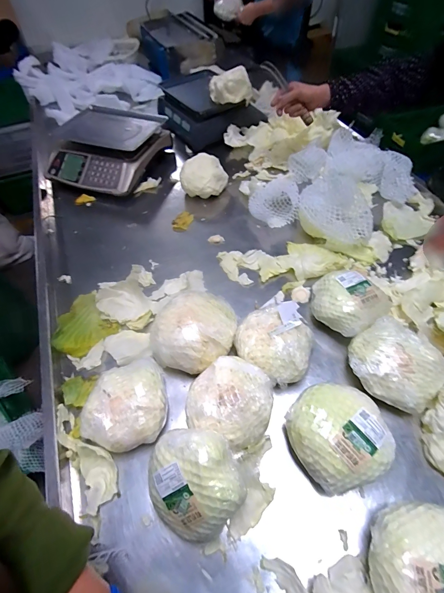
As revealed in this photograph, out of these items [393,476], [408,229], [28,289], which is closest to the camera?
[393,476]

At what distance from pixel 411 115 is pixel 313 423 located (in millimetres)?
2318

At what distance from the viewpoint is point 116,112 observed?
115.7 centimetres

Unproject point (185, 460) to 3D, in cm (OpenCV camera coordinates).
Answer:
(-5.2, 23.6, 44.2)

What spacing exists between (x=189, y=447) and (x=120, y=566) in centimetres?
21.8

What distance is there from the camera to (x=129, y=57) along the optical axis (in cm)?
168.6

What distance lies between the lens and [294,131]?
1.090m

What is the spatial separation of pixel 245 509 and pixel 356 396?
0.263 metres

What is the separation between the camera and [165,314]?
61.7 centimetres

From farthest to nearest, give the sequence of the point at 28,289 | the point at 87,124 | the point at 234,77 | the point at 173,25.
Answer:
the point at 28,289
the point at 173,25
the point at 87,124
the point at 234,77

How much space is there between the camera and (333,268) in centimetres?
74.8

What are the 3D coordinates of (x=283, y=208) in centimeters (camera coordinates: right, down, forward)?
(18.6, -26.7, 92.6)

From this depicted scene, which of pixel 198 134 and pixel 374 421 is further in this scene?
pixel 198 134

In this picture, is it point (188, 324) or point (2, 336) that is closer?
point (188, 324)

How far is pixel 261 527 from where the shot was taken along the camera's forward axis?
0.489 m

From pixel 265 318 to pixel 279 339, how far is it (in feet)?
0.199

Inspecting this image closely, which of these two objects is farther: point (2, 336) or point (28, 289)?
point (28, 289)

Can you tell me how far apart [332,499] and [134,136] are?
1.156 m

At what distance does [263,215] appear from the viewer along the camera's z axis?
90.8 cm

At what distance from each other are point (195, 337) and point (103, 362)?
9.36 inches

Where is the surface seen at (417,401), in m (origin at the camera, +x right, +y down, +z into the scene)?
(0.338, 0.181, 0.528)

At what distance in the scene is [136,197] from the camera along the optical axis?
3.419 ft

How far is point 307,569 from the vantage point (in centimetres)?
45.9
